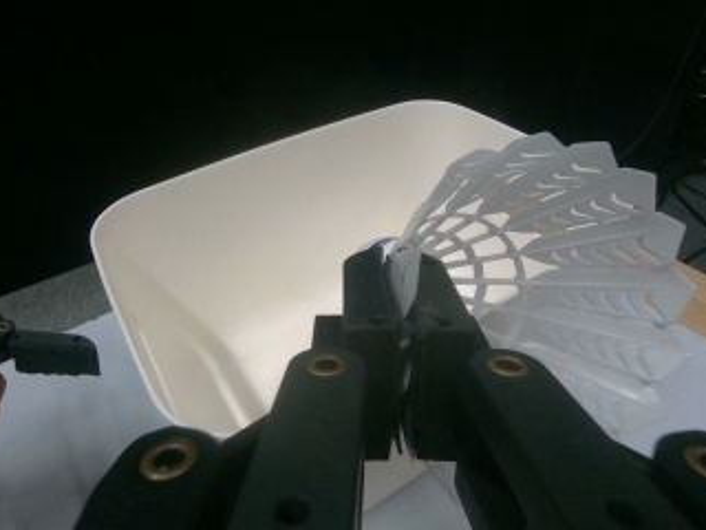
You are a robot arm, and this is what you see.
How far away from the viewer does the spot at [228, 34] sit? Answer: Roughly 1.120 m.
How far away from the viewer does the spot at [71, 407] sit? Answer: Roughly 0.342 m.
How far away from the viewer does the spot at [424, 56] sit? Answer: Roughly 1.463 m.
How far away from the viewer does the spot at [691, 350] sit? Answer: Roughly 0.356 m.
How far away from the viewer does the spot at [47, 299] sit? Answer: Roughly 1.230 m.
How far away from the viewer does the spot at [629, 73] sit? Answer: Roughly 1.249 m.
